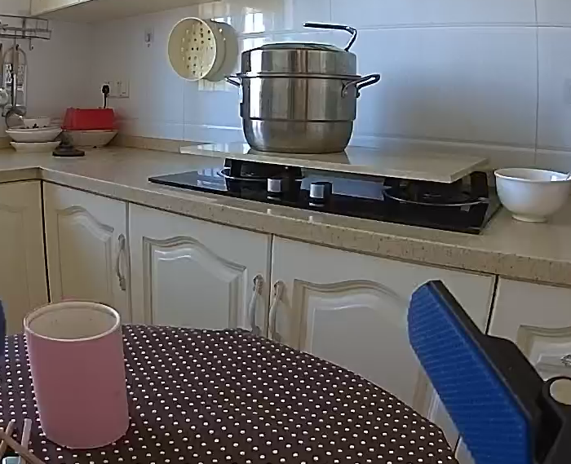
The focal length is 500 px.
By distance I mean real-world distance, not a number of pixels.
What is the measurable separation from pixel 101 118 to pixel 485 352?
77.33 inches

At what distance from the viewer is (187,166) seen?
142.8cm

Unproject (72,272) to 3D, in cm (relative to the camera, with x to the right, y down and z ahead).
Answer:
(-59.4, 12.9, 133.3)

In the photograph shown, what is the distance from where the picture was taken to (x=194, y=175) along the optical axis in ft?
4.07

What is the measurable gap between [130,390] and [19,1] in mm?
1808

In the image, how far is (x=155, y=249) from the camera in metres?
1.11

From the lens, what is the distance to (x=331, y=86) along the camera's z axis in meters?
1.08

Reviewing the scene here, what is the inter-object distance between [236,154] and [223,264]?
0.868 feet

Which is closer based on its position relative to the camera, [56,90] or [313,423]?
[313,423]

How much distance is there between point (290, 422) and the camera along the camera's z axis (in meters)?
0.45

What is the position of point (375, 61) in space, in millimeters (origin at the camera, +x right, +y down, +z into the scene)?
(259, -461, 1325)

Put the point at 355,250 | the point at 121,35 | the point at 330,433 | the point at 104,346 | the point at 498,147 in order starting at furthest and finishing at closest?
1. the point at 121,35
2. the point at 498,147
3. the point at 355,250
4. the point at 330,433
5. the point at 104,346

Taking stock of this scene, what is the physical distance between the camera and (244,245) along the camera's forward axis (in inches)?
37.71

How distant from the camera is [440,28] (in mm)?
1200

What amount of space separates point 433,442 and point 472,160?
820 millimetres

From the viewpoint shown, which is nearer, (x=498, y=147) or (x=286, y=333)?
(x=286, y=333)

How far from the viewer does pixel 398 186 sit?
109.5cm

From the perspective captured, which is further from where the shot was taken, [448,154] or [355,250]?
[448,154]

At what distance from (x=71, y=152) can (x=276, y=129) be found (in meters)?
0.91

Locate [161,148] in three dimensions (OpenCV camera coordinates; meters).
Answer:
(-0.468, -0.315, 1.842)

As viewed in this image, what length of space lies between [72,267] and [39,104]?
2.883 feet

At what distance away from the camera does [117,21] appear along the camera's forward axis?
72.94 inches

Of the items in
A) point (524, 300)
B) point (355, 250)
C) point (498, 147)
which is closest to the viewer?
point (524, 300)
